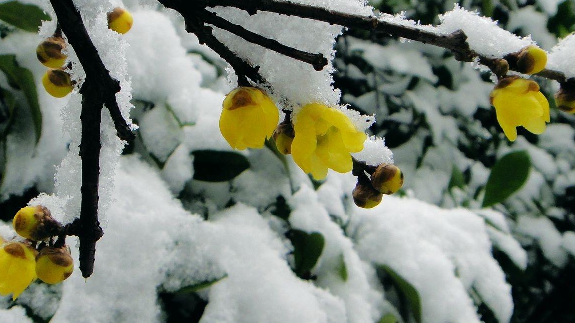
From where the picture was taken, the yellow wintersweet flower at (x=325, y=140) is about 17.6 centimeters away.
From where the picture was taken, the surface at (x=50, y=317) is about 24.0 centimeters away.
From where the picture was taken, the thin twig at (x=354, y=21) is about 15.6 centimeters away.
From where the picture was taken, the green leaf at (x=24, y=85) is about 27.1 centimeters away.
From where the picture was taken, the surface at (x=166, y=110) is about 30.2 centimeters away.
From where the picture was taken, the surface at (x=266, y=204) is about 32.8 centimeters away.
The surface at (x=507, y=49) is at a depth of 19.0 centimeters.
